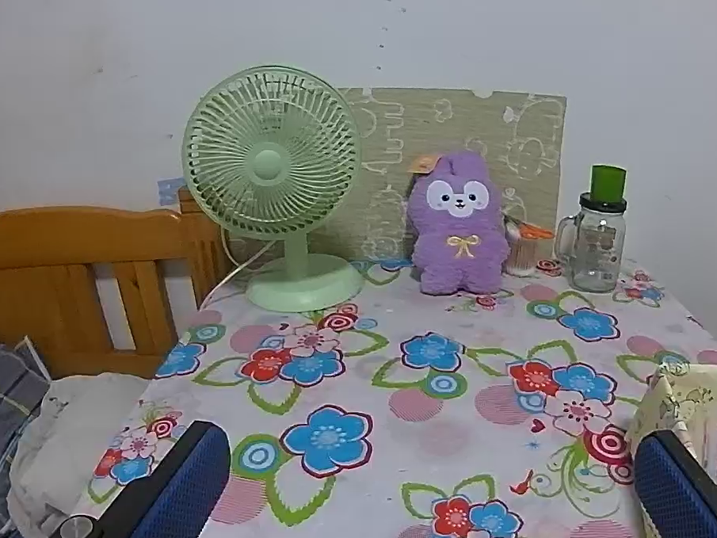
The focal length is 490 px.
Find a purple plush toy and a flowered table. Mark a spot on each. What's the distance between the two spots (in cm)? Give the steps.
Purple plush toy: at (456, 227), depth ≈ 69.1 cm
Flowered table: at (393, 447), depth ≈ 42.0 cm
Gap across the image ≈ 23.9 cm
Depth gap = 69.1 − 42.0 = 27.1 cm
Straight-line distance = √(gap across the image² + depth gap²) = √(23.9² + 27.1²) = 36.1 cm
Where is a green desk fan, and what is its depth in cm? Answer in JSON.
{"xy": [274, 185], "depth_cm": 53.6}
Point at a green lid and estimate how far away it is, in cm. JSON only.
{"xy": [609, 185], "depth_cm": 66.3}
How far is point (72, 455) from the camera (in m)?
0.467
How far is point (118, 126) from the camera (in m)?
0.691
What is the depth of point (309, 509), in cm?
34.9
